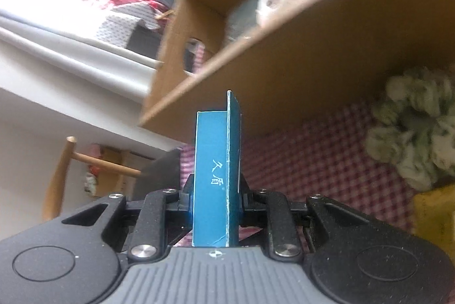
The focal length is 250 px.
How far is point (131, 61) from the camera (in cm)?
115.1
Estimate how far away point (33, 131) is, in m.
1.21
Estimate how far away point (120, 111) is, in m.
1.16
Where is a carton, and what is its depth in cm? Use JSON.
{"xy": [332, 44], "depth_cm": 13.0}
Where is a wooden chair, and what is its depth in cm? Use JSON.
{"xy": [62, 175], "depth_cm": 66.9}
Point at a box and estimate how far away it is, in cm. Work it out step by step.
Position in the image: (212, 169)
Edges: (194, 169), (239, 169)
Apparent span = 239 - 194 = 45 px
True span ~ 1.9 cm
Distance = focal length * true span / apparent span = 250 * 1.9 / 45 = 10.6 cm
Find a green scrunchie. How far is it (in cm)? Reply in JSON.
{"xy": [415, 133], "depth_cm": 12.1}
